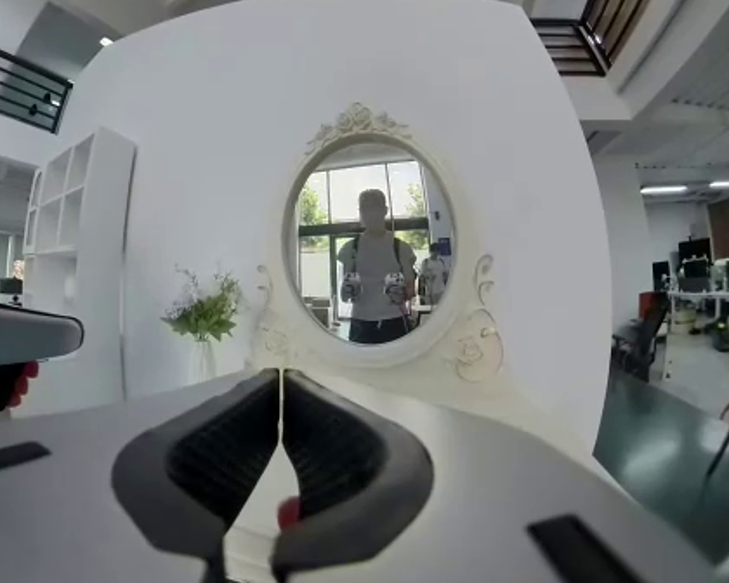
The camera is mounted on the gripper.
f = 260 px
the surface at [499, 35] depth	22 in.
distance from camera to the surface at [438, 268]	23 in.
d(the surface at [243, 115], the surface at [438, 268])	28 in.
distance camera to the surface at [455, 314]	23 in.
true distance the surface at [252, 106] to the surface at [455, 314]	32 in.
